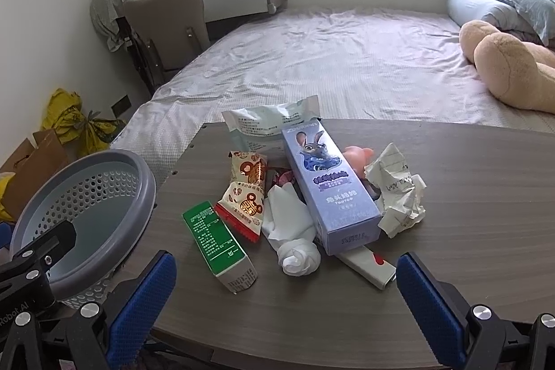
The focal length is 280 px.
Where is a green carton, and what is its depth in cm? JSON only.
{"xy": [217, 240], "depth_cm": 21.4}
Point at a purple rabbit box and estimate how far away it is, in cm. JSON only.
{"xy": [329, 186], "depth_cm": 21.9}
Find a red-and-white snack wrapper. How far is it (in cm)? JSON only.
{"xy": [245, 196], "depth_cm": 26.2}
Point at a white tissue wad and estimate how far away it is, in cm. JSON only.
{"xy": [293, 235], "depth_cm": 22.6}
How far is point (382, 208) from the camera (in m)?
0.219
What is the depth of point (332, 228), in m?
0.187
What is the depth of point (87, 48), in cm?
116.5
